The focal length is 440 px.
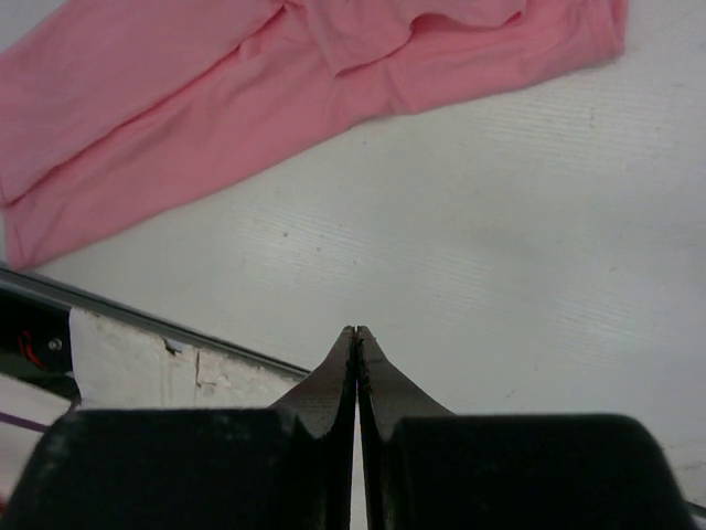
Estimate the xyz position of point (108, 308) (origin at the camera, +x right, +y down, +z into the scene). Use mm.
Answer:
(-263, 38, 447)

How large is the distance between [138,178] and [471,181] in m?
0.303

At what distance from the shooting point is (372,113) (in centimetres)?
32.1

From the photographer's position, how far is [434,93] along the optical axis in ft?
0.998

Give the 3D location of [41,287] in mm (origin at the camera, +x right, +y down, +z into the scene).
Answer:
(-356, 17, 477)

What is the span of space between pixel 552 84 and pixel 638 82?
5.0 cm

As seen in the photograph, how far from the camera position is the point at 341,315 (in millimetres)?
362

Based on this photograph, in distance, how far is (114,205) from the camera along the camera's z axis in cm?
41.9

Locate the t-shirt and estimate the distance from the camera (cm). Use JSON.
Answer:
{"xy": [166, 122], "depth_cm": 38.0}

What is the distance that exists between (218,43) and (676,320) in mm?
395

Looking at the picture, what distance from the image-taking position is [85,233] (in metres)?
0.439

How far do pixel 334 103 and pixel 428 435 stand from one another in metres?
0.327

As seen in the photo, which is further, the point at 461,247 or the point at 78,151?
the point at 78,151

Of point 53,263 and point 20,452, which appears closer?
point 53,263

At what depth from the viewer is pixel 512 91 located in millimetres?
290

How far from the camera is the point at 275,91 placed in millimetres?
339

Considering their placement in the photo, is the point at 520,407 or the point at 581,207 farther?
the point at 520,407

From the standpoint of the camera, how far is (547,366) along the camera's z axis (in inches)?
12.49
